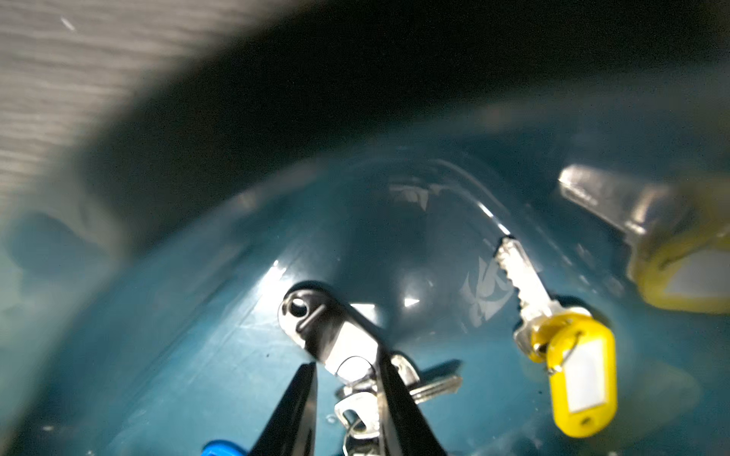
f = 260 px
Going by the picture from the wrist, should the gripper shift up or shift down to point at the black-tagged key at (316, 319)?
=> The gripper should go up.
Please estimate how far the black-tagged key at (316, 319) lies ahead of the gripper tips along its pointing axis. [cm]
=> 1.0 cm ahead.
The black-tagged key at (316, 319) sits on which side of the fingers, left or right?
=> Should be left.
I need to know whether the yellow-tagged key at (576, 375) is less than 6 cm from the hand's fingertips.
=> no
